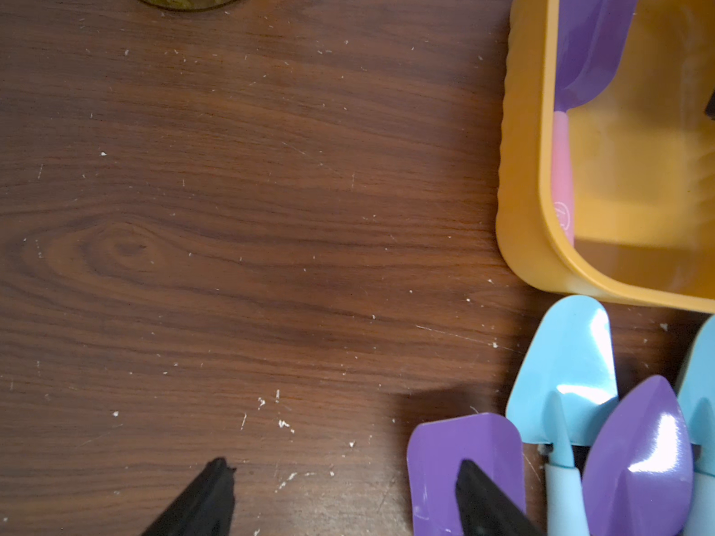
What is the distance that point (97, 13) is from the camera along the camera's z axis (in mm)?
211

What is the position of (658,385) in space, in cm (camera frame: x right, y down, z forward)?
(18.8, 6.9, 20.1)

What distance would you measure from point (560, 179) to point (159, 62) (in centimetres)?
27.9

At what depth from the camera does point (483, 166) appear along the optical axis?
0.226m

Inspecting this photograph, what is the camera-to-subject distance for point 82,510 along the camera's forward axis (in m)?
0.167

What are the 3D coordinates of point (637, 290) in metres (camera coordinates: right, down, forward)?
(0.134, 0.011, 0.155)

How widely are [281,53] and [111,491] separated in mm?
292

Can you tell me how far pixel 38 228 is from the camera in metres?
0.187

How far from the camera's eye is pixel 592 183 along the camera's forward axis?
23.1 centimetres

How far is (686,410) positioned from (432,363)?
0.174 meters

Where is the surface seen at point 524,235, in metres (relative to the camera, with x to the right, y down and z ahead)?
(0.092, -0.017, 0.176)

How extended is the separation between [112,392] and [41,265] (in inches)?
3.55

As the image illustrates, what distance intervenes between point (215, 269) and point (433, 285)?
5.74 inches

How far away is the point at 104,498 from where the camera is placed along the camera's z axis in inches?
6.67

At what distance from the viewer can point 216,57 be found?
216mm

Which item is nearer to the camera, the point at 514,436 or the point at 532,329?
the point at 514,436

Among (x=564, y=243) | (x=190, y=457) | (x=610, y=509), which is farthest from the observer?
(x=610, y=509)

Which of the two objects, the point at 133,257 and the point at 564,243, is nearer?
the point at 564,243

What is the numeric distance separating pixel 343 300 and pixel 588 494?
0.193 m

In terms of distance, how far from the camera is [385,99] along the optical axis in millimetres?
226

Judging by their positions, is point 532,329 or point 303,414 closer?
point 303,414

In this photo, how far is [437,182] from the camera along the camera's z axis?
22.1 centimetres

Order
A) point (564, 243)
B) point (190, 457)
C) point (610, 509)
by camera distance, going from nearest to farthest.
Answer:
point (564, 243)
point (190, 457)
point (610, 509)
